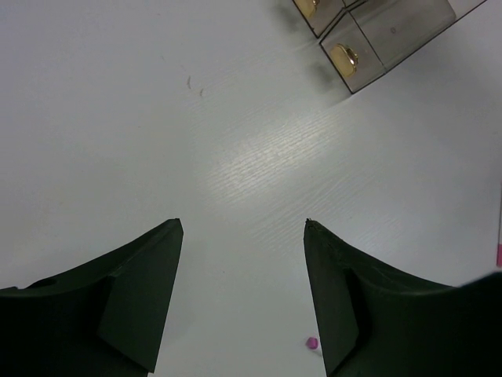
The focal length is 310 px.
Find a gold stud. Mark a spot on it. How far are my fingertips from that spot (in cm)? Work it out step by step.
Where the fingertips would meet: pixel (239, 227), depth ~ 14.9 cm
Gold stud: pixel (343, 56), depth ~ 34.4 cm
Forward = object depth - fingertip depth = 34.4 - 14.9 = 19.5 cm
Right of the fingertips ~ 10.8 cm
Down from the fingertips ~ -16.7 cm
Distance = sqrt(forward**2 + right**2 + down**2) = sqrt(19.5**2 + 10.8**2 + (-16.7)**2) = 27.9 cm
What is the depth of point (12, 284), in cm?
28.3
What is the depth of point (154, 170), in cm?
32.2
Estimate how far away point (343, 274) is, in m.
0.085
